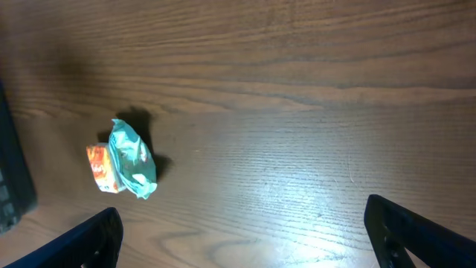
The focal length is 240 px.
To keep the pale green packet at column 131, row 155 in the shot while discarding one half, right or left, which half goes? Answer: right
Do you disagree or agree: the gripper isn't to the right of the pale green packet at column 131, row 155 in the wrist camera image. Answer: disagree
